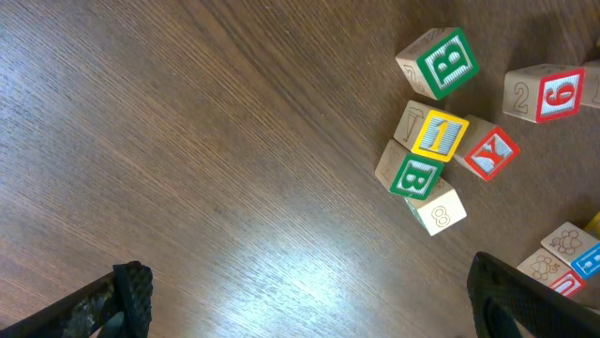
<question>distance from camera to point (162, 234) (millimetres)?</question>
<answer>238 millimetres.</answer>
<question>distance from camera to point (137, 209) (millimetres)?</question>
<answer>226 millimetres.</answer>
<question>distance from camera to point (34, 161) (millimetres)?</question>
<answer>204 millimetres.</answer>
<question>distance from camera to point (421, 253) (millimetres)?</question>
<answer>273 millimetres.</answer>
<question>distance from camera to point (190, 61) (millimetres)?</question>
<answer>189 millimetres.</answer>
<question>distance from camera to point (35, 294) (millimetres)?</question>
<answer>249 millimetres.</answer>
